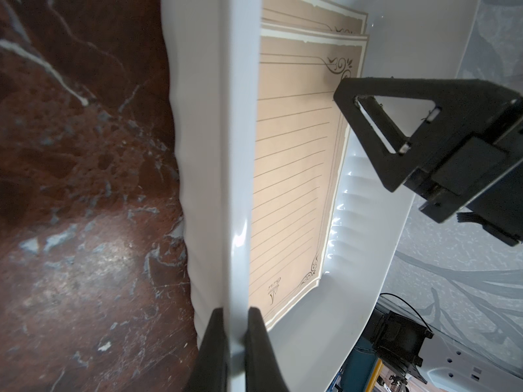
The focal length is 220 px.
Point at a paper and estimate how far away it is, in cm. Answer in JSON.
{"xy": [307, 59], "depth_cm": 15.2}
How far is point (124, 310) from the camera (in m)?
0.13
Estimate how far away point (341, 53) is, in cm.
17.3
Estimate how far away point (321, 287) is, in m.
0.30
